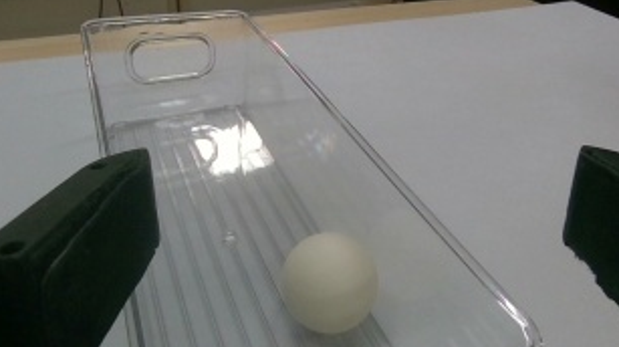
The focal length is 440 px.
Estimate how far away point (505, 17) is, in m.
0.557
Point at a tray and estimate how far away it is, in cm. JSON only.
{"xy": [271, 174], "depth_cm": 27.4}
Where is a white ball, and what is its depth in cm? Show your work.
Pixel: (329, 279)
Endpoints: (330, 233), (330, 331)
Size in the image = 331 - 233 = 98 px
True size ≈ 3.7 cm
Distance = focal length * true size / size in the image = 440 * 3.7 / 98 = 16.6 cm
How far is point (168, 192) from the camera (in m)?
0.253
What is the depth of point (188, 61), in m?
0.301
